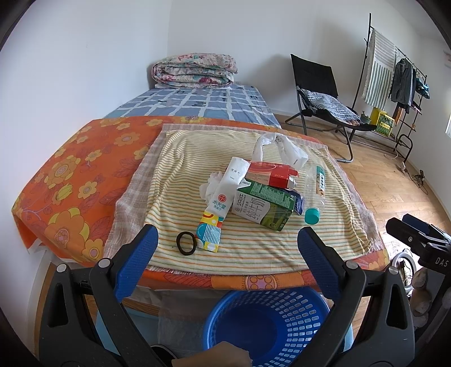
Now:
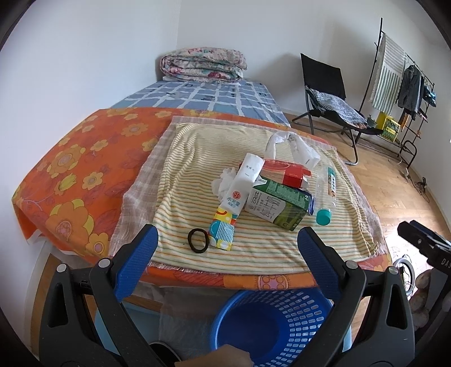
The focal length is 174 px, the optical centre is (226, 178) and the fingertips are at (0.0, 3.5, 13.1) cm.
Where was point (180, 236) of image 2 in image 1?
[169, 239]
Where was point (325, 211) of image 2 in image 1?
[313, 210]
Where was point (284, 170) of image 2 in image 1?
[270, 171]
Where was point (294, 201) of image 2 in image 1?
[279, 202]
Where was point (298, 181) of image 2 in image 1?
[284, 181]
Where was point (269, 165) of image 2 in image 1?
[255, 167]
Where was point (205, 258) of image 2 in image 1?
[193, 260]
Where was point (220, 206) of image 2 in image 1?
[207, 210]
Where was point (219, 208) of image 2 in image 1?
[205, 212]
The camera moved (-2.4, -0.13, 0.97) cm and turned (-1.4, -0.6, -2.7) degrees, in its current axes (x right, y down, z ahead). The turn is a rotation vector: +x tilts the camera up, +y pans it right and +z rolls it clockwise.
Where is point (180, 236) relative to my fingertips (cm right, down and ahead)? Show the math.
In image 1: (169, 239)
Lens distortion: too large to triangulate
Depth by eye ≈ 27.4 cm
Right of the camera ≈ -7.7 cm
Down from the camera ≈ 9.8 cm
From the fingertips = (right, down, depth) - fingertips = (-7.7, 9.8, 27.4) - (0.0, 3.5, 13.1) = (-7.7, 6.3, 14.3) cm
Would closing now pinch that exact spot? no
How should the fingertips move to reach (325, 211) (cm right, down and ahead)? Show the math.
In image 1: (313, 210)
Lens distortion: too large to triangulate
Depth by eye ≈ 30.2 cm
Right of the camera ≈ 19.8 cm
Down from the camera ≈ 6.6 cm
From the fingertips = (right, down, depth) - fingertips = (19.8, 6.6, 30.2) - (0.0, 3.5, 13.1) = (19.8, 3.1, 17.1) cm
Would closing now pinch that exact spot? no
